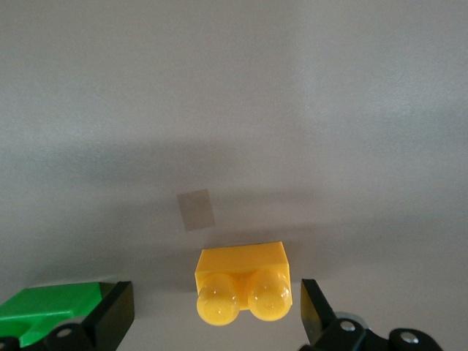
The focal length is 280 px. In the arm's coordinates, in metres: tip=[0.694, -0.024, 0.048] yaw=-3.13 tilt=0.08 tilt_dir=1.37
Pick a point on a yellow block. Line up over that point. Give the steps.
Yellow block: pixel (246, 277)
Where the gripper would land: (222, 259)
Error right in the image: about 0.017 m
Error up in the image: about -0.008 m
Image right, in the arm's axes = (cos(yaw), sin(yaw)) = (cos(-3.13), sin(-3.13)) = (-1.000, -0.012)
Image up, in the arm's axes = (-sin(yaw), cos(yaw)) = (0.012, -1.000)
Move = error right * image right + error up * image up = 0.017 * (-1.000, -0.012) + (-0.008) * (0.012, -1.000) = (-0.017, 0.008) m
New position = tip + move = (0.694, -0.024) + (-0.017, 0.008) = (0.677, -0.016) m
Length of the move = sqrt((-0.017)^2 + 0.008^2) = 0.019 m
Lined up before moving (within 0.02 m)? 0.019 < 0.02, so yes
